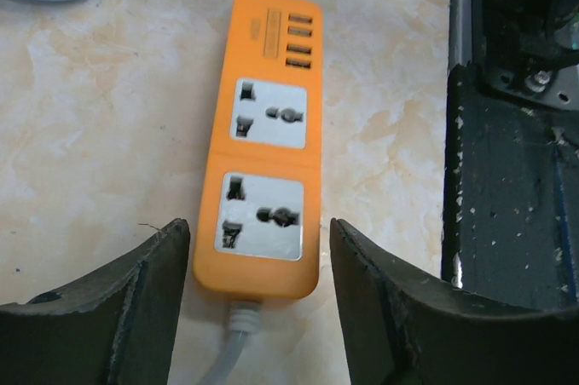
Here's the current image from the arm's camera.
gap fingertips the orange socket strip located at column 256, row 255 = 1.4 cm
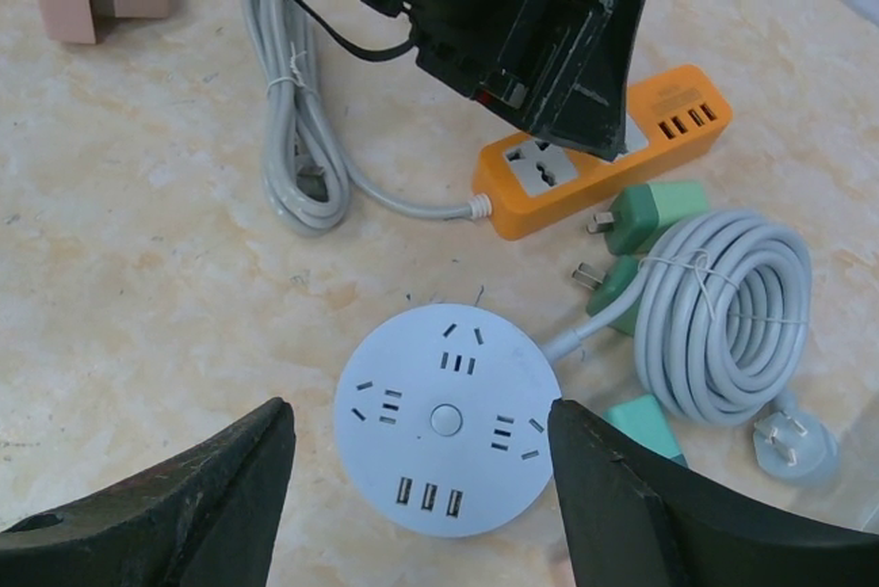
gap fingertips the orange socket strip = 21.4 cm
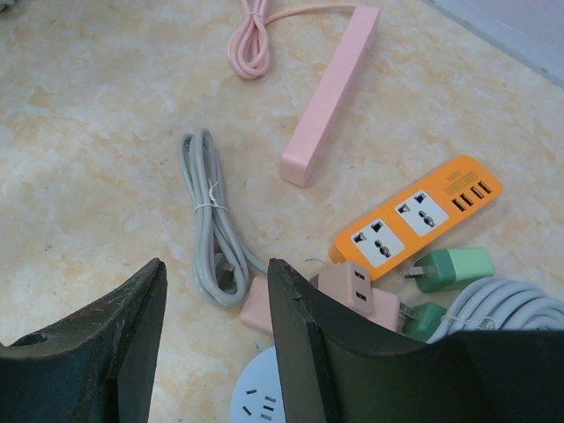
gap fingertips the pink power strip located at column 318, row 118 = 25.7 cm
